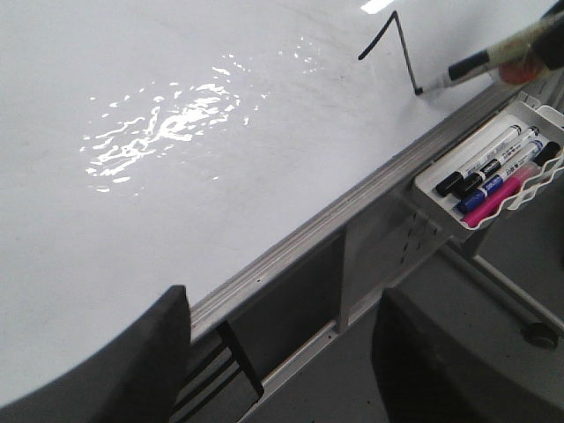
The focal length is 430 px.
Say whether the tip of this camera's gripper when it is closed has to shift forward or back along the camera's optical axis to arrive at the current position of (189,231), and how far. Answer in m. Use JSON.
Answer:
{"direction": "forward", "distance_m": 0.151}

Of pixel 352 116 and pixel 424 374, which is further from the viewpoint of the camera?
pixel 352 116

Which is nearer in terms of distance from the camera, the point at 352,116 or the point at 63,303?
the point at 63,303

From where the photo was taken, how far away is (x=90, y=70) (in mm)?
233

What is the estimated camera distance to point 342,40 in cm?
30.0

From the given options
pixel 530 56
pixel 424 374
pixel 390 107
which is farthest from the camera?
pixel 390 107

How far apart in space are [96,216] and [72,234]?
15 millimetres

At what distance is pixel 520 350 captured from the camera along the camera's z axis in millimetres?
1036

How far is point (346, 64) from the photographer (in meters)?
0.305

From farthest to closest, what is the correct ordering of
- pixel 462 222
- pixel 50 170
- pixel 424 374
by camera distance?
pixel 462 222 > pixel 50 170 > pixel 424 374

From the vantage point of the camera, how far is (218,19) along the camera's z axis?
0.260 metres

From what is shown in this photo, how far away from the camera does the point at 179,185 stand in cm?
26.1

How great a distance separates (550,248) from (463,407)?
1311mm

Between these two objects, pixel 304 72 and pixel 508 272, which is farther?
pixel 508 272

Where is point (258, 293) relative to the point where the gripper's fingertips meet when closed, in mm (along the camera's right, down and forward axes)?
(-16, 34, 175)

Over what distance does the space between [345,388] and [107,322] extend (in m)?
0.890

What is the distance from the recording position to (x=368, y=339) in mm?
1078

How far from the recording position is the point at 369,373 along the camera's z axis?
1031mm

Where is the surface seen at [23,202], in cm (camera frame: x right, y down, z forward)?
(-13.3, 0.4, 22.5)

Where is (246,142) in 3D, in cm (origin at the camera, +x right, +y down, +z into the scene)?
(-2.3, -3.3, 27.8)

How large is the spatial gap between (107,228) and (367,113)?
0.631 feet

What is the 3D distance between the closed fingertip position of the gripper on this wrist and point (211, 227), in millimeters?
164

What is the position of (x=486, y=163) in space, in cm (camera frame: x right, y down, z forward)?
(23.8, -3.5, 50.9)

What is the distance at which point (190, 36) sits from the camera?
254 millimetres

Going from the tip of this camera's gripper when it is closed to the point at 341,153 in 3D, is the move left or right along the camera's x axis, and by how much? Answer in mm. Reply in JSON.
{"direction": "right", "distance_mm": 43}

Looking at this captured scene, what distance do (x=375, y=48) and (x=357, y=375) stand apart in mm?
900

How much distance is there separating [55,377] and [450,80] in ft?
1.022
